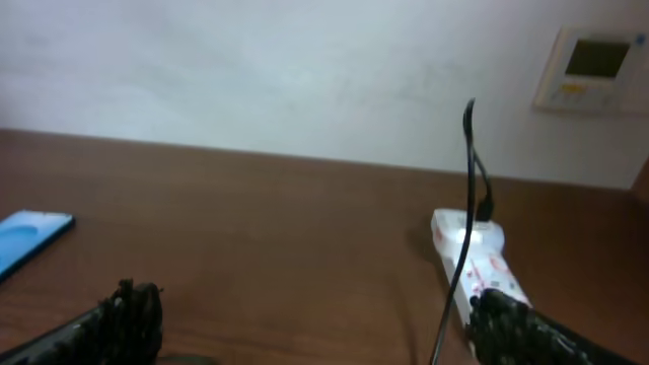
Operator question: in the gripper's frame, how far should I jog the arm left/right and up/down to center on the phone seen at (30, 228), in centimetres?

Left 33.6 cm / down 13.4 cm

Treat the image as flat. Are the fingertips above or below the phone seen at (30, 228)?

Below

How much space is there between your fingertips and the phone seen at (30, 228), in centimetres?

Approx. 43.7 cm

